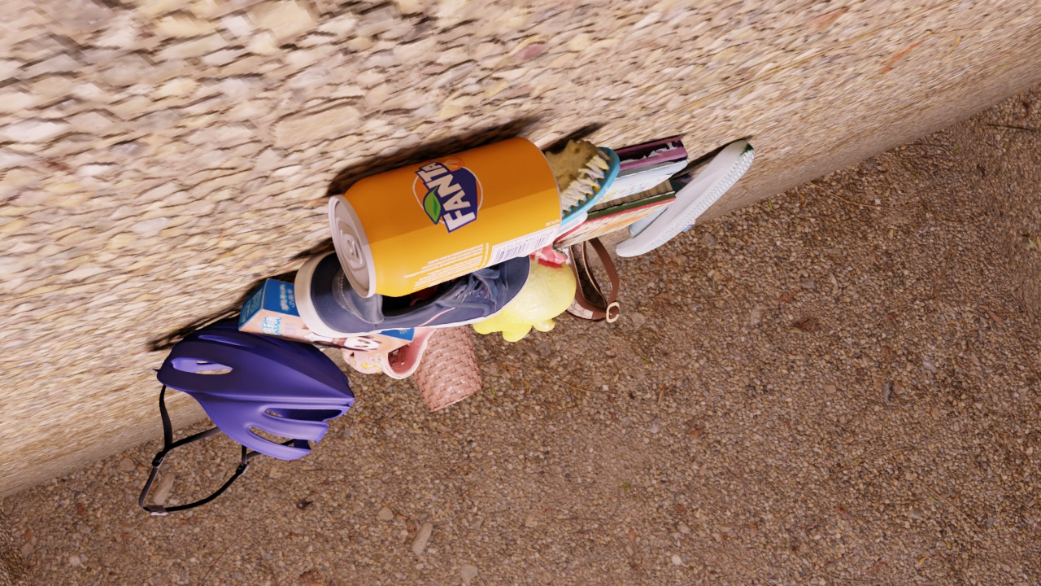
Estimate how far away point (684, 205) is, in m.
1.026
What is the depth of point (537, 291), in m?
0.883
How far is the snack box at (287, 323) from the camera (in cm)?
73.7
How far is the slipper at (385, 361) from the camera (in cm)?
105.9
